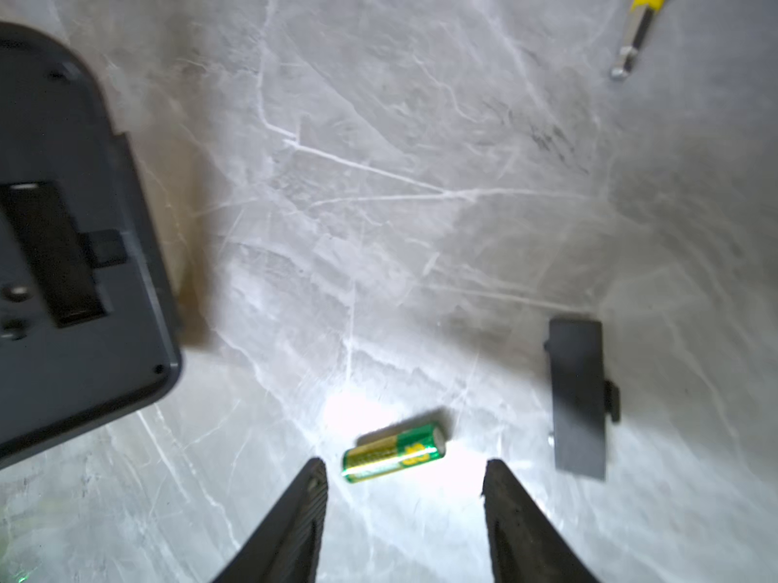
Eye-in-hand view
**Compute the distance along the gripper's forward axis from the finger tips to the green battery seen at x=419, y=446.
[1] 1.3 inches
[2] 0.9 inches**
1

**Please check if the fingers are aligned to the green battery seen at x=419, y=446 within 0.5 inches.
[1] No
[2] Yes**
1

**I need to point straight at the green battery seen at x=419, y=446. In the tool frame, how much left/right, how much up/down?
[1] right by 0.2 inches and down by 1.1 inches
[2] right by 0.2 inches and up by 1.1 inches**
1

